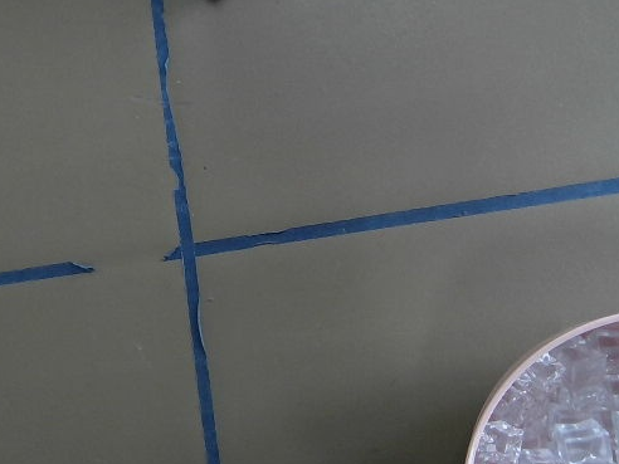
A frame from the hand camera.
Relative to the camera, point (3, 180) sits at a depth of 447 millimeters.
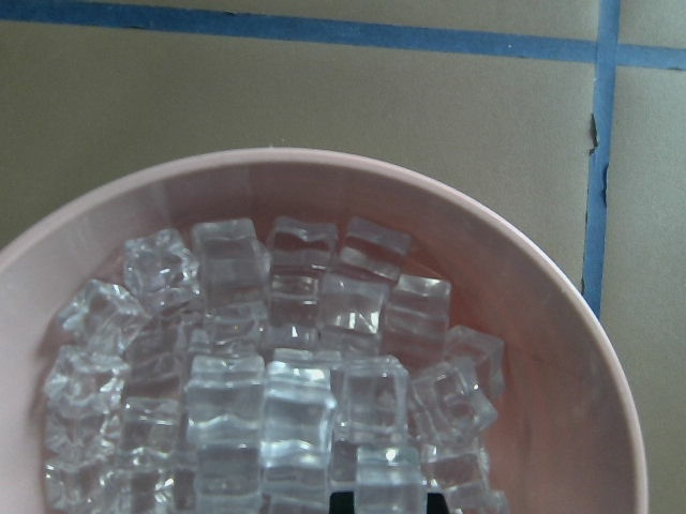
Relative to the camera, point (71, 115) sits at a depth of 210 millimeters.
